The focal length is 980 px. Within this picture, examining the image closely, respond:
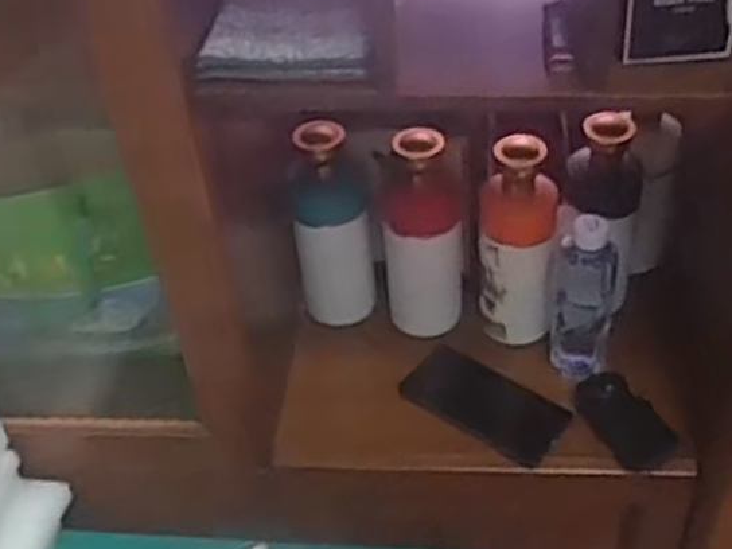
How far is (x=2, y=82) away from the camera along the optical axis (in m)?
0.915

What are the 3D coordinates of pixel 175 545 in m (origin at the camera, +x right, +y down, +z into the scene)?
(-0.190, 0.277, 1.013)

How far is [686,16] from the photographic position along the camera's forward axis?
0.648 m

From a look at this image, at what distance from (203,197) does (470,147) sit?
1.110 ft

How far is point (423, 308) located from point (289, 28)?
395mm

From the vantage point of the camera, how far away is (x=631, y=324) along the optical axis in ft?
3.800

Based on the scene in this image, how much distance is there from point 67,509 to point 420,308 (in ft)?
1.287

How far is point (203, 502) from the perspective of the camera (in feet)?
3.326

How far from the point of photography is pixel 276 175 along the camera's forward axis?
0.960 m

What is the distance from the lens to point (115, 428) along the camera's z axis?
945 mm

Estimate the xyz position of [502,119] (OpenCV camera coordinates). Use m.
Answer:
(0.137, -0.152, 0.966)

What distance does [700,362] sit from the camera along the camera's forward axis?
1078 millimetres

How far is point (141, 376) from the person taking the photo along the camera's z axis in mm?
1112

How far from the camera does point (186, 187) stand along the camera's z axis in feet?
2.374

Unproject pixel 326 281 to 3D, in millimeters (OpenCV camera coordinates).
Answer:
(-38, 9, 1035)
